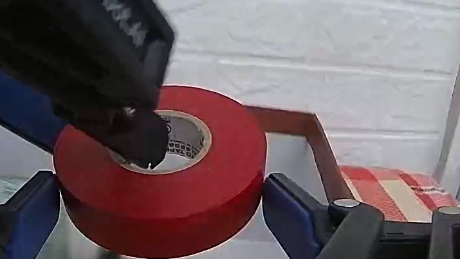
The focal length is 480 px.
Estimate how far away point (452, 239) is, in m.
0.071
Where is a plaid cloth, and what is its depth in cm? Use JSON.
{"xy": [401, 194], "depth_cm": 40.0}
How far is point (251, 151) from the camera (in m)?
0.133
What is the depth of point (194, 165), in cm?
13.0
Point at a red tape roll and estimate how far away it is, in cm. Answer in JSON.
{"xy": [132, 212], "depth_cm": 11.7}
